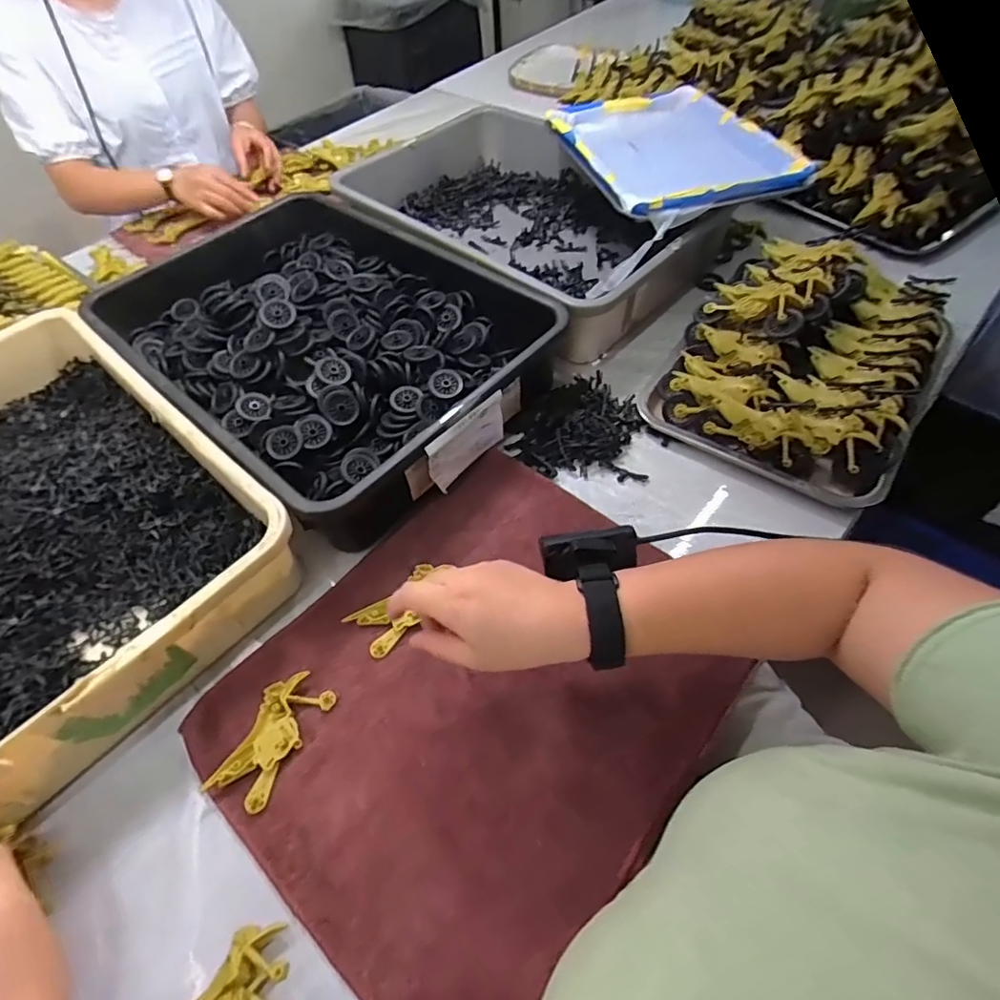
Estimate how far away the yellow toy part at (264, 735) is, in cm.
43.6
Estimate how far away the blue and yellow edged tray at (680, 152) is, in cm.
75.2
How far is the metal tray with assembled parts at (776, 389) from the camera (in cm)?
62.9
